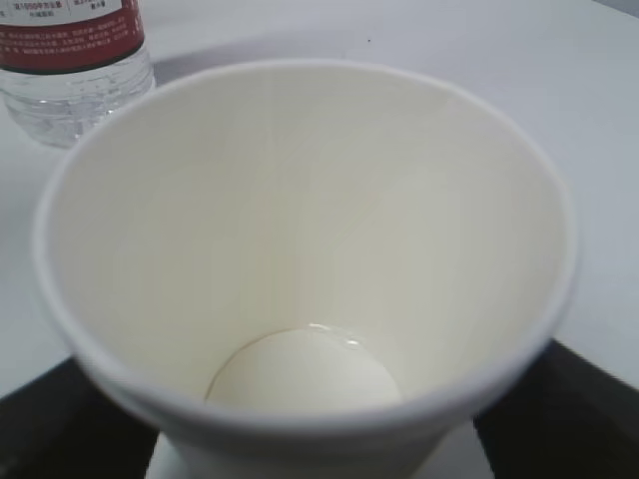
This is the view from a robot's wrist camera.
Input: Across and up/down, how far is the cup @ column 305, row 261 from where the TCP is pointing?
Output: To center the cup @ column 305, row 261 on the tool axis, the gripper moves 0.1 inches left and 0.2 inches up.
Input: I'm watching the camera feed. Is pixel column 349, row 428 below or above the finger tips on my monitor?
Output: In the camera image, pixel column 349, row 428 is below the finger tips.
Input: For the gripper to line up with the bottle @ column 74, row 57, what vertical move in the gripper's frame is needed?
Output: In gripper coordinates, the vertical delta from the gripper's pointing axis to the bottle @ column 74, row 57 is 2.0 inches up.
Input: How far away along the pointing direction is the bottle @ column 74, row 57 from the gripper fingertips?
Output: The approach depth from the fingertips to the bottle @ column 74, row 57 is about 4.2 inches.
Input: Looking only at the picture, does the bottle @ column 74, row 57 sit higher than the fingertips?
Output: Yes.
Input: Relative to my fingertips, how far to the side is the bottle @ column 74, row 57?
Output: The sideways correction needed to align the end effector with the bottle @ column 74, row 57 is 3.7 inches left.
